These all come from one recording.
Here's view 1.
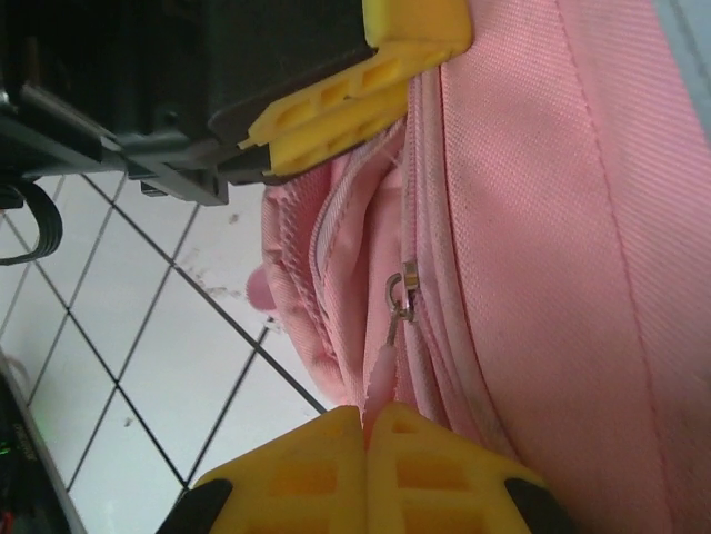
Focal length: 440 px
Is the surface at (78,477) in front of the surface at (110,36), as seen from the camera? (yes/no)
no
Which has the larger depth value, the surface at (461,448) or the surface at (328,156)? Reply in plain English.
Between the surface at (461,448) and the surface at (328,156), the one lying at greater depth is the surface at (328,156).
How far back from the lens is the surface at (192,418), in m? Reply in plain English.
The distance from the camera to the surface at (192,418) is 0.265 metres.
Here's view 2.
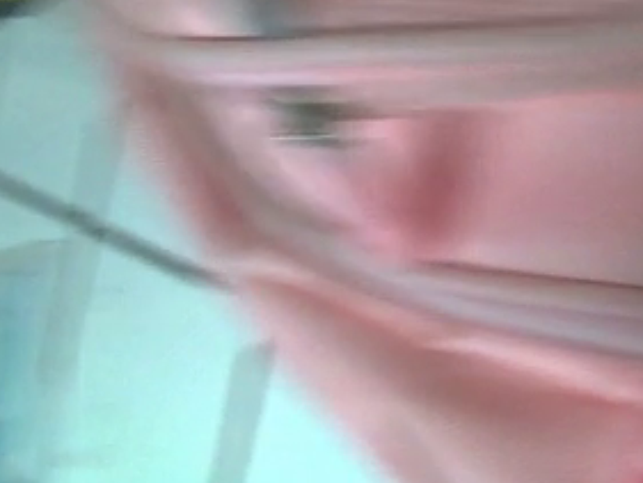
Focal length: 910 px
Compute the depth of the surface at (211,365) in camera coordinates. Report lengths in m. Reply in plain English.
In camera coordinates, the surface at (211,365) has a depth of 0.271 metres.
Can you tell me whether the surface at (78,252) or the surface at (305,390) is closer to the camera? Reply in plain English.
When the surface at (78,252) and the surface at (305,390) are compared by distance to the camera, the closer is the surface at (305,390).
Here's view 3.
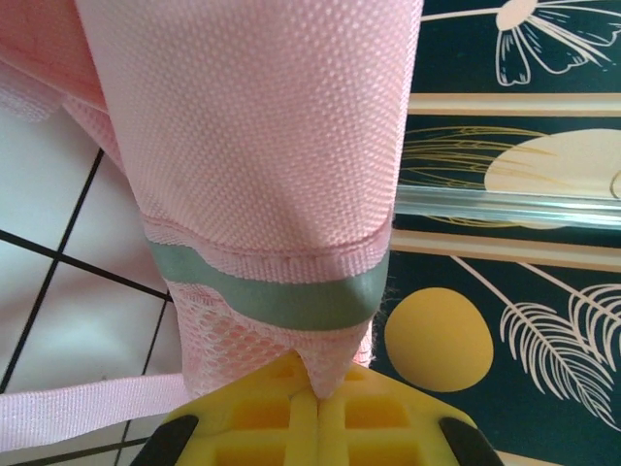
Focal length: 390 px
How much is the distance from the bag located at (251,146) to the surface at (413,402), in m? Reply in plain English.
Straight-line distance, the bag located at (251,146) to the surface at (413,402): 0.053 metres.
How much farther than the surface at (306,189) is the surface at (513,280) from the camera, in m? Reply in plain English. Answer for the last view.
From the camera, the surface at (513,280) is more distant than the surface at (306,189) by 0.614 metres.
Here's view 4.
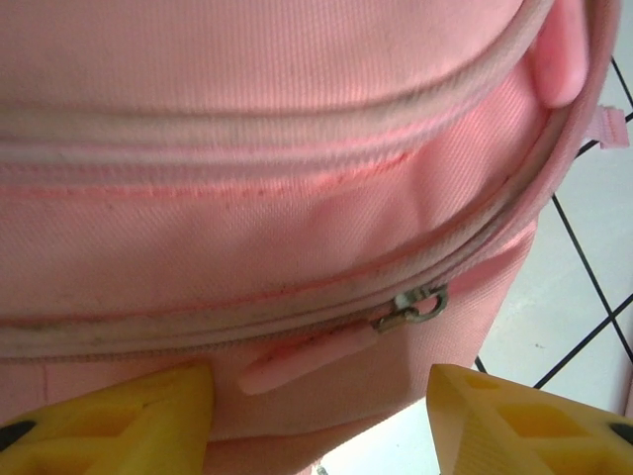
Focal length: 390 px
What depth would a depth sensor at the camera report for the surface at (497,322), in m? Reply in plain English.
Seen from the camera, the surface at (497,322) lies at a depth of 0.217 metres.
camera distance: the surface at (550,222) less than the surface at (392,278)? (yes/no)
no
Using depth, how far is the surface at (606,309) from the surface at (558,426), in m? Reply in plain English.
The distance of the surface at (606,309) from the surface at (558,426) is about 0.225 metres.
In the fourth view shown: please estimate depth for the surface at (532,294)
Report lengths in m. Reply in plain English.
The depth of the surface at (532,294) is 0.226 metres.
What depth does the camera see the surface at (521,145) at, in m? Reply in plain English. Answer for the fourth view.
The surface at (521,145) is at a depth of 0.084 metres.
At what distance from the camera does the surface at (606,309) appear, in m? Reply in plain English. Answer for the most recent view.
The surface at (606,309) appears at a camera distance of 0.244 metres.
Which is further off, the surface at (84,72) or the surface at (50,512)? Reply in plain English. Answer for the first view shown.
Of the surface at (84,72) and the surface at (50,512), the more remote from the camera is the surface at (50,512).
